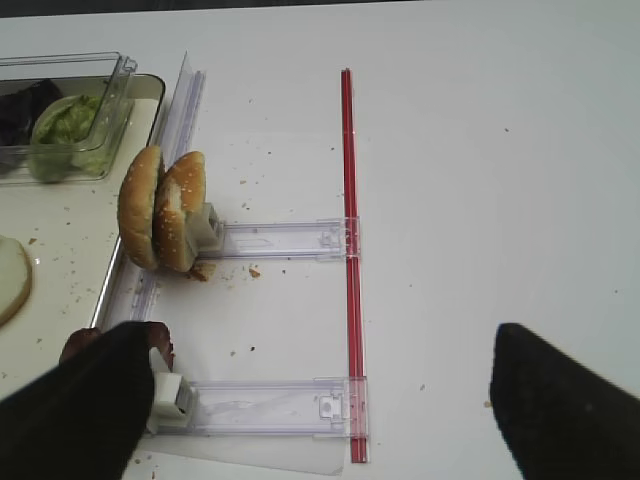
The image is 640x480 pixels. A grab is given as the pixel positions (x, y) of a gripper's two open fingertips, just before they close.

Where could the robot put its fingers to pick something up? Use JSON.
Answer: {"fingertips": [[113, 204], [221, 198]]}

